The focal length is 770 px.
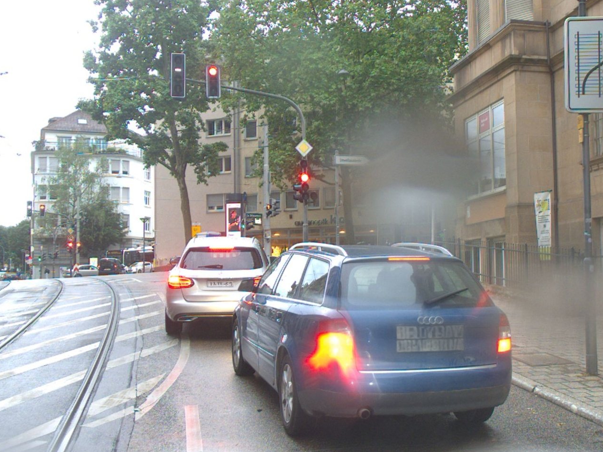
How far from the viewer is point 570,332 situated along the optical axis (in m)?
11.1

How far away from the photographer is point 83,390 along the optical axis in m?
7.75

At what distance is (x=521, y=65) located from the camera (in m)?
17.8

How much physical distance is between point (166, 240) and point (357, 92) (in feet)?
78.0

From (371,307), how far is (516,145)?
13.5m

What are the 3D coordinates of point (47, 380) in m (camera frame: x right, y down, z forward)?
(-2.75, 1.60, 8.47)

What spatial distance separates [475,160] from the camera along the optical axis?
21.1 m

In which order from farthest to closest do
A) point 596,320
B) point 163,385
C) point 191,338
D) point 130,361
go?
point 596,320 > point 191,338 > point 130,361 > point 163,385

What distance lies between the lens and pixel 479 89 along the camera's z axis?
20.0 meters

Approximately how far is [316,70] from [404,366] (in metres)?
39.1

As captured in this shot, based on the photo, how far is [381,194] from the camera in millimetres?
52232

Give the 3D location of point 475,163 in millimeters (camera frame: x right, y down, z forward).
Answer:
(4837, -1670, 21078)

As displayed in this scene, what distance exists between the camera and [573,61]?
822cm

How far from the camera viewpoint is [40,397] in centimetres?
760

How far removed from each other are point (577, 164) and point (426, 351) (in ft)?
42.5

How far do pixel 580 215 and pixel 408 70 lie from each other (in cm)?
2663

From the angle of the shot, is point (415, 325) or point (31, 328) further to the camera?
point (31, 328)

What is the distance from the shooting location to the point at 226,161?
2535 inches

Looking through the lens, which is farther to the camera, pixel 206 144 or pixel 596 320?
pixel 206 144

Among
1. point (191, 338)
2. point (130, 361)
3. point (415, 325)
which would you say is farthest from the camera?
point (191, 338)

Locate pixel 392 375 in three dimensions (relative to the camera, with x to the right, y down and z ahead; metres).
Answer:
(0.64, 0.99, 5.31)

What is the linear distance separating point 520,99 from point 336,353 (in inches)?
551

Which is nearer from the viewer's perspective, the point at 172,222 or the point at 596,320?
the point at 596,320
